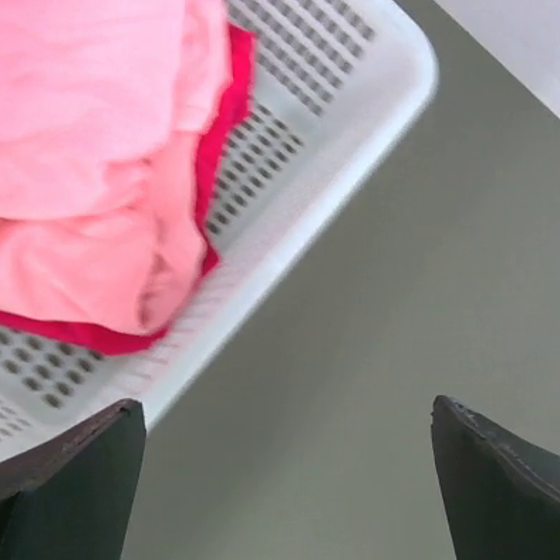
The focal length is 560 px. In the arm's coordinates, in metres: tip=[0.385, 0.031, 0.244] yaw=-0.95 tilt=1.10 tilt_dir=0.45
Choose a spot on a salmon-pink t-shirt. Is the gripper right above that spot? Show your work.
Salmon-pink t-shirt: at (7, 155)
Spot straight below the gripper: (180, 433)
Gap right in the picture ≈ -0.107 m
Gap up in the picture ≈ 0.146 m
Picture right, in the arm's axes = (cos(yaw), sin(yaw)) = (cos(-0.95), sin(-0.95)) = (0.582, -0.813)
Picture up, in the arm's axes = (-sin(yaw), cos(yaw)) = (0.813, 0.582)
Move = gap right · picture right + gap up · picture up = -0.107 · (0.582, -0.813) + 0.146 · (0.813, 0.582) = (0.056, 0.172) m
Target = tip + move = (0.385, 0.031) + (0.056, 0.172) = (0.441, 0.203) m
Distance to move = √(0.056² + 0.172²) = 0.181 m
Lined up (within 0.02 m)? 0.181 ≥ 0.02, so no
